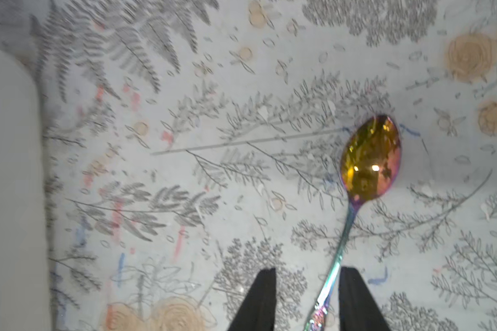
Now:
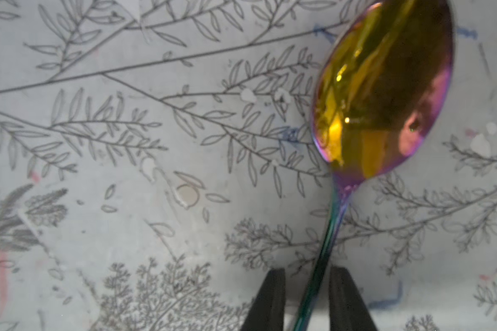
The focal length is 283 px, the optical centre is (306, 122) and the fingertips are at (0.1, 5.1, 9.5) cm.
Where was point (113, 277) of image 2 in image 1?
[233, 246]
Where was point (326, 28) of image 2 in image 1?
[348, 128]
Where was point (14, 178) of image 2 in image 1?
[198, 188]
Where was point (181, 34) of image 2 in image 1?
[284, 127]
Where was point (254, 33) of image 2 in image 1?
[315, 129]
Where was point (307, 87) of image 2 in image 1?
[338, 154]
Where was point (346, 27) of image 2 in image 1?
[356, 129]
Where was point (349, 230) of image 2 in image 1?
[357, 232]
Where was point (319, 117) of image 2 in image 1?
[343, 169]
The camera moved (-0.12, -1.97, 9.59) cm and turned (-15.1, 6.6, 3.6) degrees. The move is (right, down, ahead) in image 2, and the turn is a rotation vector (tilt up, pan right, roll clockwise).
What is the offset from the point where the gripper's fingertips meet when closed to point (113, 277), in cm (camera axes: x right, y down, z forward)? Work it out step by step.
Same point in image 1: (233, 246)
Lens distortion: small
With the camera's turn undone = (233, 246) rotated by (15.1, -6.6, -3.6) degrees = (210, 172)
Disparity in y = 172 - 277 = -105 px
Pixels from centre = 172 - 122 = 50 px
Depth = (focal length × move down - pixels from centre × move ahead) / disparity = (283 × (-1.97) - 50 × 9.59) / (-105) = (-557.51 - 479.5) / (-105) = -1037.01 / (-105) = 9.9 cm
Right of the camera ≈ -6.8 cm
Down from the camera ≈ 5.1 cm
Offset = (right, down, depth) - fingertips = (-6.8, 5.1, 9.9) - (0.1, 5.1, 9.5) = (-6.9, 0.0, 0.4) cm
Between the fingers? no
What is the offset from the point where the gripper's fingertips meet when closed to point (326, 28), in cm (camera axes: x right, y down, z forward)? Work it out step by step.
Same point in image 1: (348, 128)
Lens distortion: small, but non-square pixels can throw off triangulation
Depth by eye ≈ 8.3 cm
Right of the camera ≈ 0.6 cm
Down from the camera ≈ -2.6 cm
Offset = (right, down, depth) - fingertips = (0.6, -2.6, 8.3) - (0.1, 5.1, 9.5) = (0.5, -7.7, -1.2) cm
Between the fingers? no
